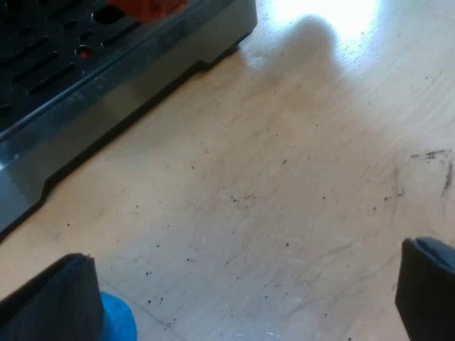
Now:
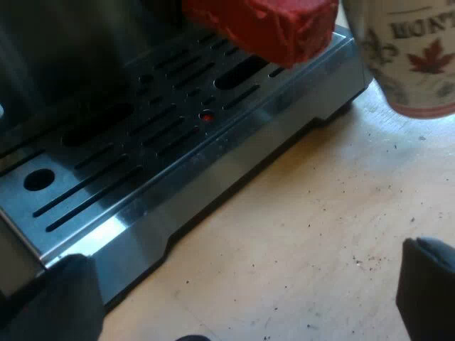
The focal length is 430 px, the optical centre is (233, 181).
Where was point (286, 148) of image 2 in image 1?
[172, 89]
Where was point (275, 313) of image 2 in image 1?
[157, 250]
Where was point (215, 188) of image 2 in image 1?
[95, 130]
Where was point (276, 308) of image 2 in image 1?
[158, 245]
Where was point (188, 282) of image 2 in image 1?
[68, 224]
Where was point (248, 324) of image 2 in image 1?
[130, 261]
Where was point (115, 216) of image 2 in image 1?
out of view
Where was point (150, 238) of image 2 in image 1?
[24, 182]
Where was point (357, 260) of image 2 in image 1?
[234, 199]
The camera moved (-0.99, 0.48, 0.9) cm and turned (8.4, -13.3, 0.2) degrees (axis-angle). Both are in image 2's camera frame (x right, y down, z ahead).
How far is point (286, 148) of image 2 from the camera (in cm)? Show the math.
Match in image 1: (172, 89)
Lens distortion: small
Corrected for the turn = (172, 89) rotated by (-8.4, 13.3, -0.2) degrees = (273, 154)
Disparity in x = 273 - 286 = -13 px
Pixels from centre = 273 - 233 = 40 px
Depth = (focal length × move right - pixels from centre × move ahead) / disparity = (430 × (-0.99) - 40 × 0.9) / (-13) = (-425.7 - 36) / (-13) = -461.7 / (-13) = 35.5 cm
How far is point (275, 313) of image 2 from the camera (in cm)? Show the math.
Match in image 1: (157, 250)
Lens distortion: small
Corrected for the turn = (157, 250) rotated by (-8.4, 13.3, -0.2) degrees = (257, 316)
Disparity in x = 257 - 275 = -18 px
Pixels from centre = 257 - 233 = 24 px
Depth = (focal length × move right - pixels from centre × move ahead) / disparity = (430 × (-0.99) - 24 × 0.9) / (-18) = (-425.7 - 21.6) / (-18) = -447.3 / (-18) = 24.9 cm
